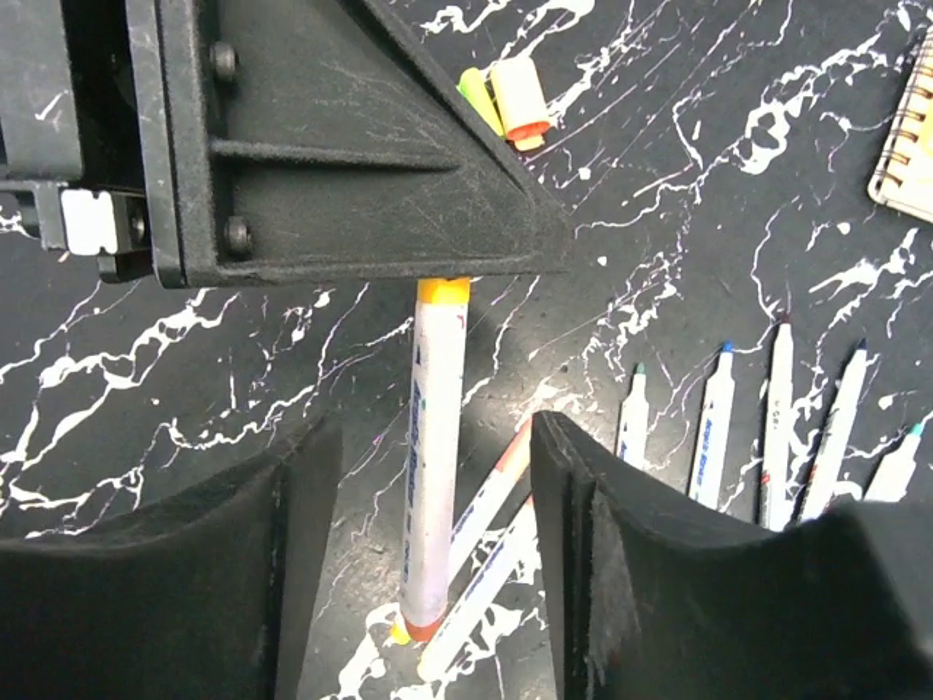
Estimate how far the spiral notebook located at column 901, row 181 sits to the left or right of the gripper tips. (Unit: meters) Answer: 0.228 m to the right to line up with the spiral notebook located at column 901, row 181.
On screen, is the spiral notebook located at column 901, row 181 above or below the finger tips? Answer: In the image, the spiral notebook located at column 901, row 181 is above the finger tips.
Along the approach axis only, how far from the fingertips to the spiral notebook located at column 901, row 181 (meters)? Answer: Approximately 0.161 m.
